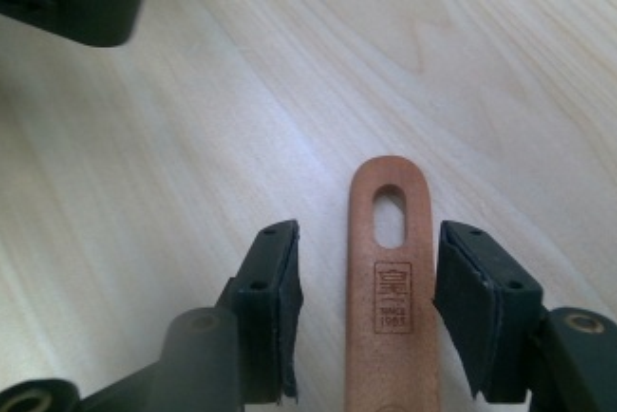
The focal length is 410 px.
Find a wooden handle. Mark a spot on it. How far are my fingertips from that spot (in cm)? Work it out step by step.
Where the fingertips would meet: at (365, 258), depth ≈ 11.2 cm
Wooden handle: at (392, 335), depth ≈ 11.2 cm
Forward = object depth - fingertip depth = 11.2 - 11.2 = 0.0 cm
Right of the fingertips ≈ 0.7 cm
Down from the fingertips ≈ 2.1 cm
Straight-line distance = √(forward² + right² + down²) = √(0.0² + 0.7² + 2.1²) = 2.2 cm
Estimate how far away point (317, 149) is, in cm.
13.8
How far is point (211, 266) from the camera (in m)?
0.128
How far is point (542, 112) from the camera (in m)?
0.136
